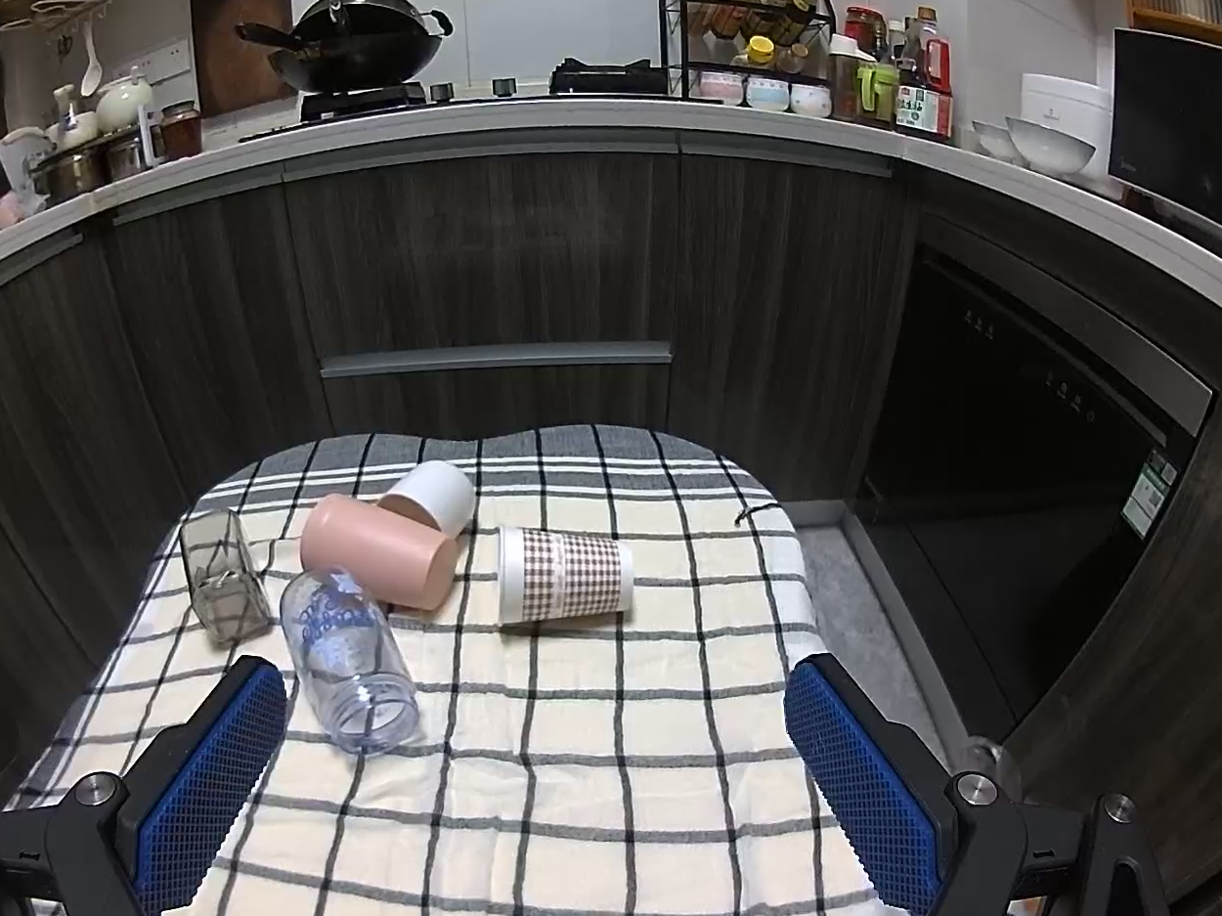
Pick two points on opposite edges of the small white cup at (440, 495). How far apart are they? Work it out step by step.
Actual span ≈ 6.5 cm
Endpoints: (401, 479), (473, 510)
Apparent span = √((473 − 401)² + (510 − 479)²) = 78 px
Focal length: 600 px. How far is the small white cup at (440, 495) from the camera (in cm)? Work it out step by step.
Distance = focal length × actual span / apparent span = 600 × 6.5 / 78 = 50.0 cm
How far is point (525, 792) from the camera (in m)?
0.328
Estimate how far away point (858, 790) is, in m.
0.076
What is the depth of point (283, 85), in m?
1.102
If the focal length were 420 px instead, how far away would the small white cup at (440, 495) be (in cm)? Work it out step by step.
Distance = focal length × actual span / apparent span = 420 × 6.5 / 78 = 35.0 cm
